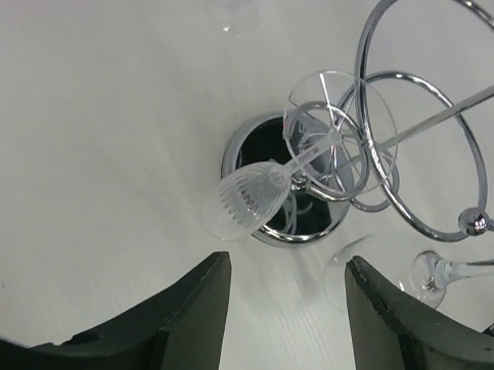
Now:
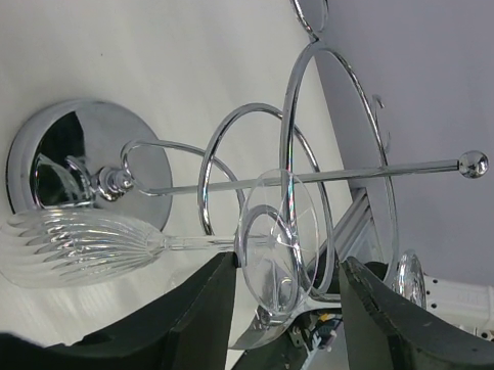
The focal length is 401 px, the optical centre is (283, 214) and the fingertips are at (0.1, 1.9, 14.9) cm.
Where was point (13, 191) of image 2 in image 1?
[224, 178]
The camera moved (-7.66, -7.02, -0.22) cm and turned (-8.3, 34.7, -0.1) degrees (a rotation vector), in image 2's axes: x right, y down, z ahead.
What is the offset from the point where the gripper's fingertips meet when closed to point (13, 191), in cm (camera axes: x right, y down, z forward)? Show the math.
In image 1: (224, 178)
Lens distortion: small
Corrected for the turn = (224, 178) rotated by (8.3, -34.7, 0.1) degrees = (-100, 91)
Disparity in x = -100 − 13 = -113 px
Pixels from centre = -100 − 283 = -383 px
Depth = (focal length × move right − pixels from centre × move ahead) / disparity = (401 × (-7.66) − (-383) × (-0.22)) / (-113) = (-3071.66 − 84.26) / (-113) = -3155.92 / (-113) = 27.9 cm
Right of the camera ≈ -19.0 cm
Down from the camera ≈ -1.6 cm
From the fingertips = (right, down, depth) − fingertips = (-19.0, -1.6, 27.9) − (0.1, 1.9, 14.9) = (-19.1, -3.5, 13.0) cm
Between the fingers? no
